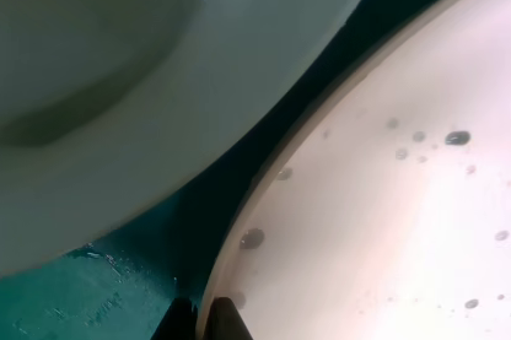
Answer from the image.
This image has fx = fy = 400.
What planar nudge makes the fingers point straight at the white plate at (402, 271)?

Shift 55 mm right and 3 mm up.

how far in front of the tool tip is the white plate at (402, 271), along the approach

Close to 13 mm.

